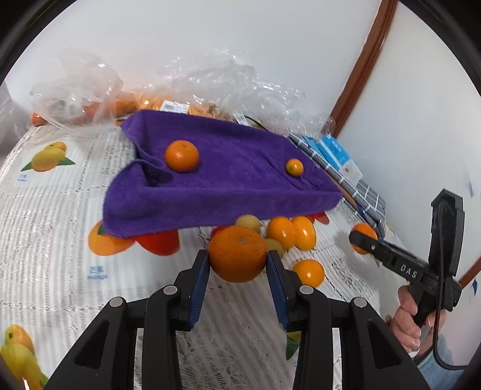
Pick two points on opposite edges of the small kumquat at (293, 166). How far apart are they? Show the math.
Real size ≈ 3.5 cm
Edge pixels: (286, 163), (303, 172)
Apparent size = √((303 − 286)² + (172 − 163)²) = 19 px
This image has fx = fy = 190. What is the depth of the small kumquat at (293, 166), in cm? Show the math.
Depth = focal length × real size ÷ apparent size = 190 × 3.5 ÷ 19 = 35.0 cm
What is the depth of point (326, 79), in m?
0.51
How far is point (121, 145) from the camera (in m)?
0.22
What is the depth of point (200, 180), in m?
0.22
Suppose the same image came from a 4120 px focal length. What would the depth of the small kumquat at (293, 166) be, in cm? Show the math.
Depth = focal length × real size ÷ apparent size = 4120 × 3.5 ÷ 19 = 758.9 cm
